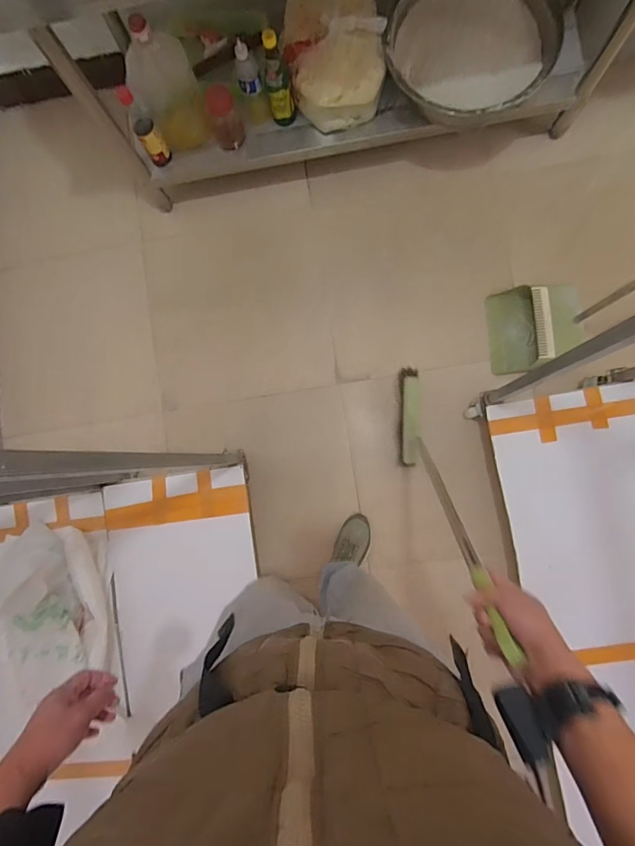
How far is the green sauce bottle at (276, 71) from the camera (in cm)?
125.4
